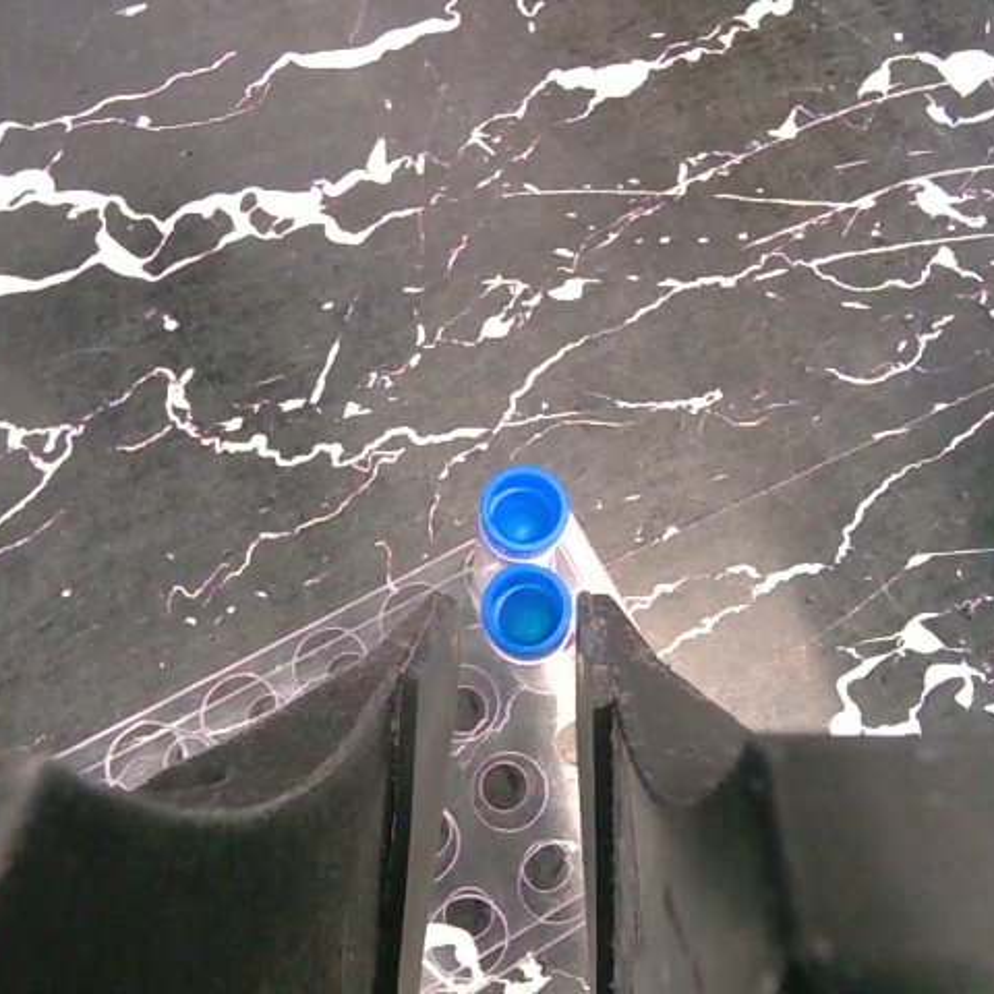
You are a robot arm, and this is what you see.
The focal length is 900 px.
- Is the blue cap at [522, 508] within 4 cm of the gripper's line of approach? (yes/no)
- Yes
